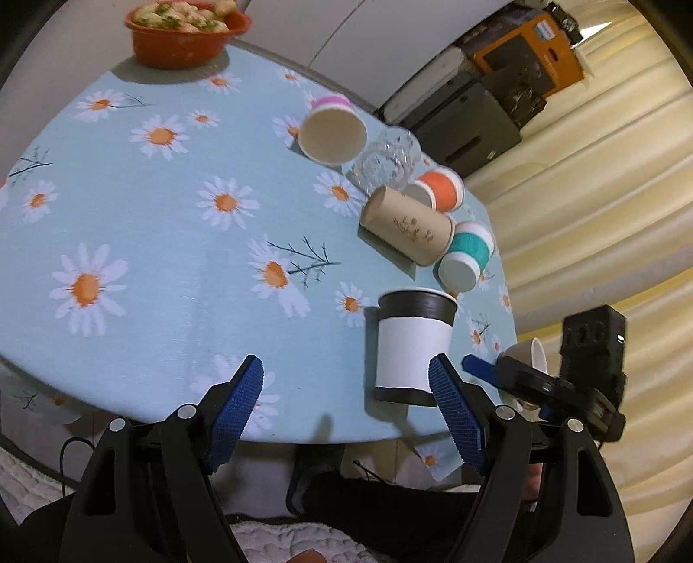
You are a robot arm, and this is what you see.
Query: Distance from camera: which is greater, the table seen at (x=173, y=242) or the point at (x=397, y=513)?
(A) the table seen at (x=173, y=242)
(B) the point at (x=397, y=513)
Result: (B)
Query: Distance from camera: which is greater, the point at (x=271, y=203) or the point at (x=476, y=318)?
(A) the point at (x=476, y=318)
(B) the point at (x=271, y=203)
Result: (A)
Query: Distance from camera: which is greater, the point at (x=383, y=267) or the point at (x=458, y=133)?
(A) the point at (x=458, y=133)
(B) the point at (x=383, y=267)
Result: (A)
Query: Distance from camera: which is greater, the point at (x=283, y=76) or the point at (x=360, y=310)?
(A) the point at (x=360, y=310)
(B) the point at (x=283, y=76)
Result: (B)
